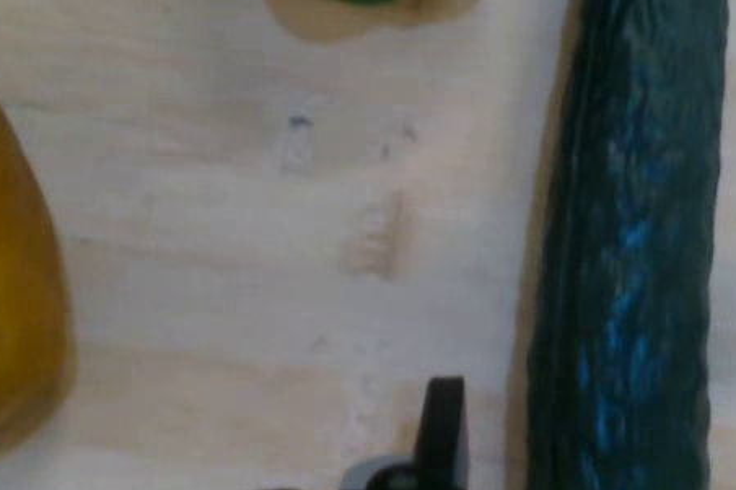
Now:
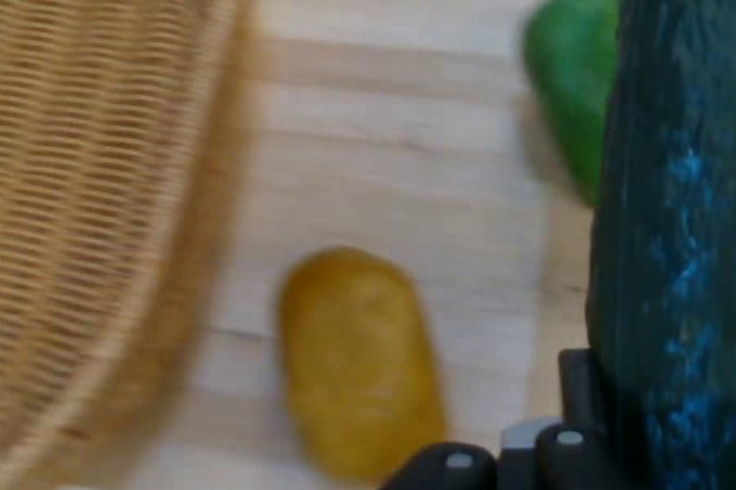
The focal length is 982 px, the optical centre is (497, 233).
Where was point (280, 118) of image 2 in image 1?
out of view
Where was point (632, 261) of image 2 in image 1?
moved
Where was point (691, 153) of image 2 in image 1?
moved
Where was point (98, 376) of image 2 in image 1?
out of view
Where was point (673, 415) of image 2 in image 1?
moved
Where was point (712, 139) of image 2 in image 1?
moved
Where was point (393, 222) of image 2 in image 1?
[2, 6]
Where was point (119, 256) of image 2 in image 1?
out of view
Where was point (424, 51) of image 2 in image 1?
out of view
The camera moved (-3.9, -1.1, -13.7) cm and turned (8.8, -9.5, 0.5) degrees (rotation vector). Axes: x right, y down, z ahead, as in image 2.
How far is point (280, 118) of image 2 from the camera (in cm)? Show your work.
In image 1: out of view, so can't triangulate
Depth ≈ 44.7 cm
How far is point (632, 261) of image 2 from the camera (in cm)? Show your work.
In image 1: it moved, so can't triangulate
Depth ≈ 15.9 cm
